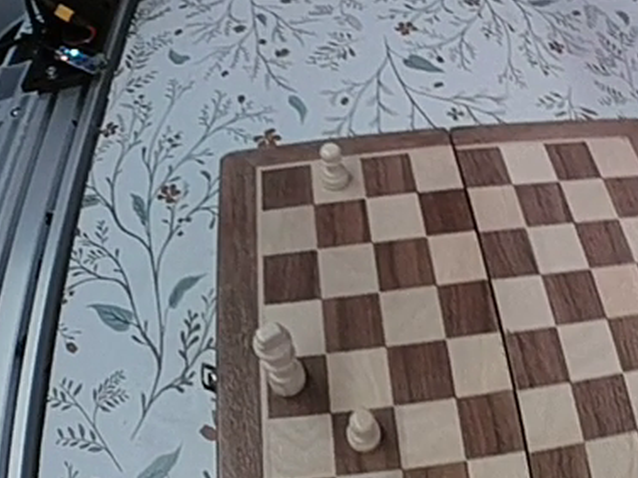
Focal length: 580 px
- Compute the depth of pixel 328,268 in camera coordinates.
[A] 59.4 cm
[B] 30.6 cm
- B
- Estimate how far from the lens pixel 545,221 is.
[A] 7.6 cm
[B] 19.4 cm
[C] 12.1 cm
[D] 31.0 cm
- D
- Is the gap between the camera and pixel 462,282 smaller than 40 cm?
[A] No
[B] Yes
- B
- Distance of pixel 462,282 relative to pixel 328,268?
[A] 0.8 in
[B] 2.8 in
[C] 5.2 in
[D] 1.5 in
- B
